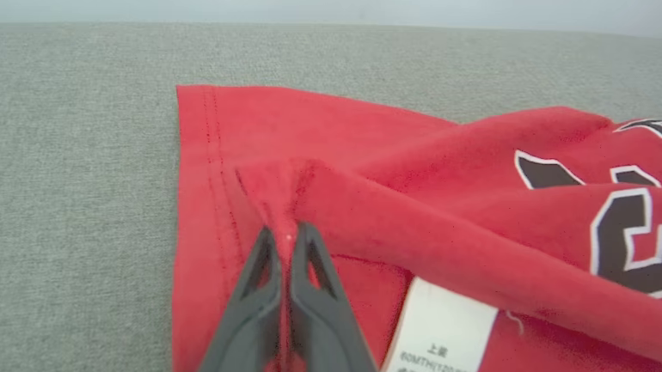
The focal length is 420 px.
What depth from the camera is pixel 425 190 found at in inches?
6.62

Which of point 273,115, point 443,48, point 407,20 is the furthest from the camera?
point 407,20

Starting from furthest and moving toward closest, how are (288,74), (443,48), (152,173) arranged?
(443,48), (288,74), (152,173)

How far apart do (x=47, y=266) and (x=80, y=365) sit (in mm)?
40

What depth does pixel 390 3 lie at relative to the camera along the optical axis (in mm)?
470

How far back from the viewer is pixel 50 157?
0.555 feet

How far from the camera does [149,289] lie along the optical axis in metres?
0.140

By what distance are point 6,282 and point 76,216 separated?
33 mm

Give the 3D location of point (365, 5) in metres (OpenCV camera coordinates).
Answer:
(0.036, -0.196, 0.463)

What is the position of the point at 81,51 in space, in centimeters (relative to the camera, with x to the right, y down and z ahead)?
(-14.7, -8.0, 23.0)

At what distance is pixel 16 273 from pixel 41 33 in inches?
6.99

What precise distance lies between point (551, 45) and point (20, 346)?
384 millimetres

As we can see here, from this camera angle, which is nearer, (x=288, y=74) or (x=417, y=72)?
(x=288, y=74)

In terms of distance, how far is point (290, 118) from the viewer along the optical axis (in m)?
0.198

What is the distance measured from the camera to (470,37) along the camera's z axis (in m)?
0.336

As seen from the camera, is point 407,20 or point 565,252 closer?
point 565,252

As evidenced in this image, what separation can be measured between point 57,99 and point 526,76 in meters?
0.284

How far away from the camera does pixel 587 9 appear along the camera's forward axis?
1.797 ft

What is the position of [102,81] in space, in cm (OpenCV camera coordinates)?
(-12.2, -5.7, 21.1)

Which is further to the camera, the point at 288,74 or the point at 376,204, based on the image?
the point at 288,74

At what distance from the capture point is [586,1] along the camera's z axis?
54.0 cm

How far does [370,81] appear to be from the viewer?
0.820 feet

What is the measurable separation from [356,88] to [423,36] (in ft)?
0.363
